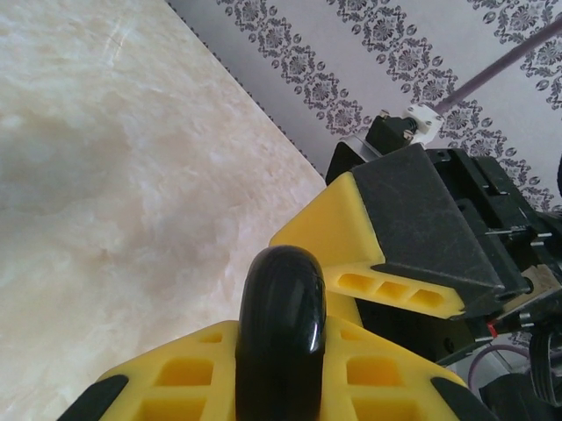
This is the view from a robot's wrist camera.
Q: Find the distance between the glossy black round charging case at (281, 324) and the camera. Give it in inches. A rough figure will do.
A: 3 in.
Q: Estimate the distance that separates point (105, 117) and point (267, 288). Give it in inches. A rough figure will do.
A: 13 in.
Q: what is distance of point (558, 282) to the camera
Give it in inches. A rough figure will do.
A: 4 in.
Q: What depth would a depth sensor at the camera report for point (272, 188) (inches)? A rough figure will do.
A: 18 in.
Q: does point (267, 288) sit further than 4.8 in away from the lens
A: No.
Q: What's the range from the camera to point (397, 255) (inches)? A rough figure will do.
A: 4 in.
Q: Distance of the table at (105, 175) from the lens (inches)? A rough figure will do.
A: 12 in.
Q: What's the z-distance of point (116, 34) from the camera (inches)? A rough figure will do.
A: 17 in.
